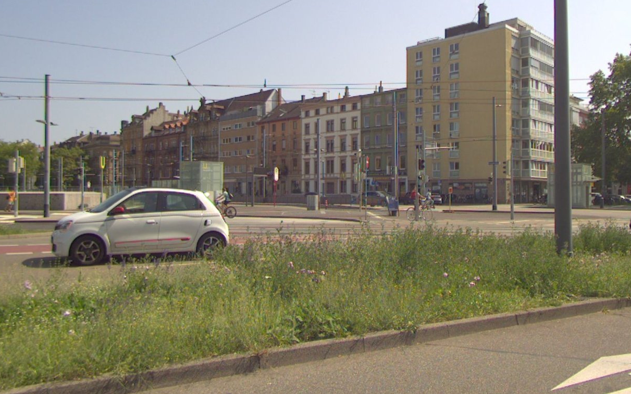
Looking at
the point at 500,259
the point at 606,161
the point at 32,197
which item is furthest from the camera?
the point at 606,161

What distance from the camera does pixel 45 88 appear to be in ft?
86.9

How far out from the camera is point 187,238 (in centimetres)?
1094

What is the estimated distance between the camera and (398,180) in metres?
79.9

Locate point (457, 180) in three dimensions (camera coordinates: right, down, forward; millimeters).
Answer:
(19923, -2215, 71912)

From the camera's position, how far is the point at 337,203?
171 ft

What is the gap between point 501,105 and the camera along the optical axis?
67303 mm

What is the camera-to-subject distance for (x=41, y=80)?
2654 cm

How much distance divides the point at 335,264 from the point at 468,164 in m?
67.0

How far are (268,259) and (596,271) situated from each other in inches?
176

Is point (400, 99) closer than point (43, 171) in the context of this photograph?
No

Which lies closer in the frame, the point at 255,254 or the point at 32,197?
the point at 255,254

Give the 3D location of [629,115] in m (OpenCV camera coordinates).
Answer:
(38.93, -9.70, 63.40)

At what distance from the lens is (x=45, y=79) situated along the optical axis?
2637 cm

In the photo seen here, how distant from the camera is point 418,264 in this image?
649 centimetres

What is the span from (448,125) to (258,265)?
6896 cm

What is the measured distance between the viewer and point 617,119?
62518 mm

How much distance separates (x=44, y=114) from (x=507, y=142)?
57.8 meters

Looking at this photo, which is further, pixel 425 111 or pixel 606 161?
pixel 425 111

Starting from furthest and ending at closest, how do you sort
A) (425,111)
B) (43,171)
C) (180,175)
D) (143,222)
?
(425,111) > (180,175) > (43,171) > (143,222)

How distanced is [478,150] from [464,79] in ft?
32.3

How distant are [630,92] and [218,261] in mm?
70579

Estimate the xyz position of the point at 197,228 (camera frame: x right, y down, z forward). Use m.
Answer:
(-2.54, 0.65, 11.11)
